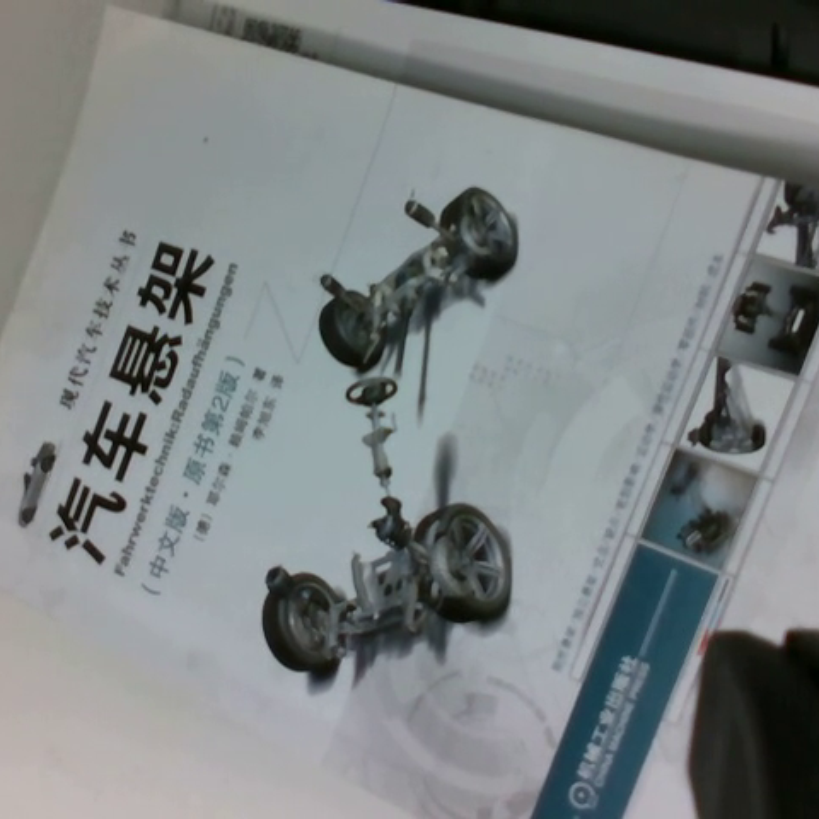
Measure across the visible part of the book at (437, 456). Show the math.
Physical size ≈ 19.3 cm
Edges: (355, 781), (524, 118)
Size in the image = √((524 − 355)² + (781 − 118)²) = 684 px
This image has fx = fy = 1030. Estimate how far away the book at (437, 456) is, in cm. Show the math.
Depth = focal length × physical size ÷ size in the image = 1030 × 19.3 ÷ 684 = 29.1 cm
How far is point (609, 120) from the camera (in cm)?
29.0
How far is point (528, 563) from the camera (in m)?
0.28
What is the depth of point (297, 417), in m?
0.31
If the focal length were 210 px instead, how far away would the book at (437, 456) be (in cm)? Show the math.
Depth = focal length × physical size ÷ size in the image = 210 × 19.3 ÷ 684 = 5.9 cm
